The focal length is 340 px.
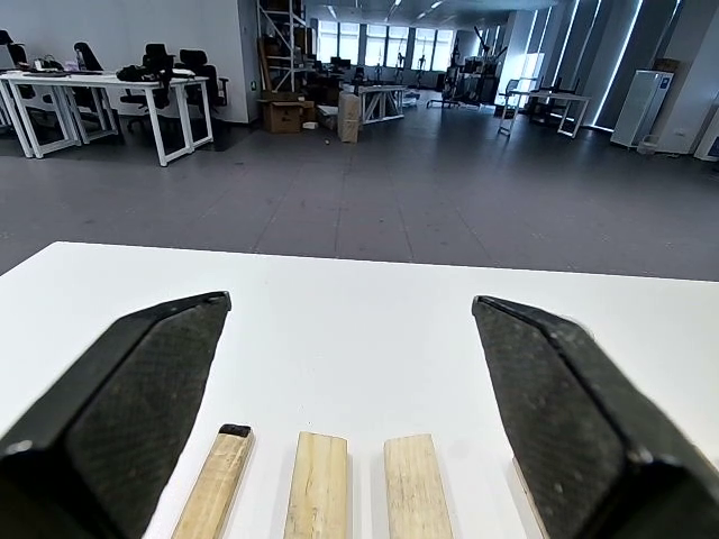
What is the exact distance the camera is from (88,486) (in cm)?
4.8

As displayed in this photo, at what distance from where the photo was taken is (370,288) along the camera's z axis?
443 mm

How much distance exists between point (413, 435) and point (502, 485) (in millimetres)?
71

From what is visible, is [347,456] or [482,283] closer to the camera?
[347,456]

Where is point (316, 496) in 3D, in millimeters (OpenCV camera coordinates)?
(-27, 130, 211)

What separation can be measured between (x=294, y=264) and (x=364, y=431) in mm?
270

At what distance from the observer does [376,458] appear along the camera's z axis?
258 mm

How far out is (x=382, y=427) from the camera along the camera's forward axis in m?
0.28

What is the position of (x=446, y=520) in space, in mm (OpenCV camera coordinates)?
(51, 138, 202)

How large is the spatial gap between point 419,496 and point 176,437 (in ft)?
0.62

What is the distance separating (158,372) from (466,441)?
0.27m

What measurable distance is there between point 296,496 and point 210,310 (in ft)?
0.57

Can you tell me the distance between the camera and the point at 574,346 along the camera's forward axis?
0.06m

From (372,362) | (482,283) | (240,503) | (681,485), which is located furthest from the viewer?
(482,283)

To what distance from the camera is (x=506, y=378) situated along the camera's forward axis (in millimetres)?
80

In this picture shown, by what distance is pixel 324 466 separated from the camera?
22.7cm

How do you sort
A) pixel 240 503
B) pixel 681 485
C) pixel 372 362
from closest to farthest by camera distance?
pixel 681 485 → pixel 240 503 → pixel 372 362

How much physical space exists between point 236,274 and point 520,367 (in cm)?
42.6

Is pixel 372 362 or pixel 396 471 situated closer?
pixel 396 471

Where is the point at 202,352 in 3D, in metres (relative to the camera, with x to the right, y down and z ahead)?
(-0.039, 0.016, 0.084)

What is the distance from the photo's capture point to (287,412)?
0.29 m

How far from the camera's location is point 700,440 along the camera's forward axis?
28.7 cm

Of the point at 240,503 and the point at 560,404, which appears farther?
the point at 240,503
